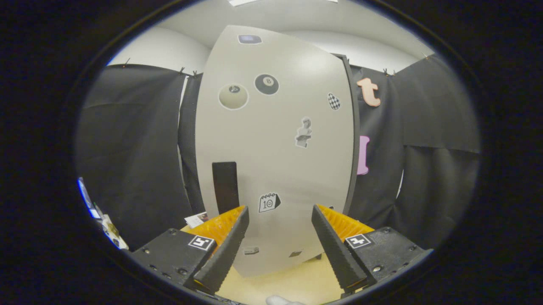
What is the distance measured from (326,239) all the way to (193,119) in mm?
1168

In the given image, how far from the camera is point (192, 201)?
0.98 m

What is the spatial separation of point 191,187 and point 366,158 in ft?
4.49

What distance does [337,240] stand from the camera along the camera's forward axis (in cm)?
7.7

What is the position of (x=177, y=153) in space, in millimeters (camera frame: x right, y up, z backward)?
(-816, 9, -923)

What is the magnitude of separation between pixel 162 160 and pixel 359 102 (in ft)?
5.07

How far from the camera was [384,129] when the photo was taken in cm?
71.6

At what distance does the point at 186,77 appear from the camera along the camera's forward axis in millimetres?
915

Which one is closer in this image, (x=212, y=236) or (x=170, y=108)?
(x=212, y=236)

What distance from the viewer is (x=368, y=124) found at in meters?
0.75

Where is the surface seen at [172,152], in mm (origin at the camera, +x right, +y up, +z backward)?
(-836, 13, -880)

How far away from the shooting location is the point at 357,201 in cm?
79.7

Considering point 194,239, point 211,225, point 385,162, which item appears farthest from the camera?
point 385,162

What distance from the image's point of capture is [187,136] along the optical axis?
3.050 ft

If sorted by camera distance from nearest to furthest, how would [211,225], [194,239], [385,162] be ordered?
[194,239] < [211,225] < [385,162]

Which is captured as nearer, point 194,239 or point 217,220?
point 194,239

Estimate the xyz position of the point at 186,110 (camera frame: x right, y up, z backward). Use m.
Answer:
(-0.763, 0.431, -0.928)

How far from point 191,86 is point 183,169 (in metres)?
0.88

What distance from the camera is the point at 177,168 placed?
0.91 metres

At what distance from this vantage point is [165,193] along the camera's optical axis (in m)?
0.78

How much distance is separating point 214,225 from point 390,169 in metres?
1.09

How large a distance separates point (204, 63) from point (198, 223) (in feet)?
5.83

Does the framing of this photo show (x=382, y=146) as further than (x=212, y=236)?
Yes
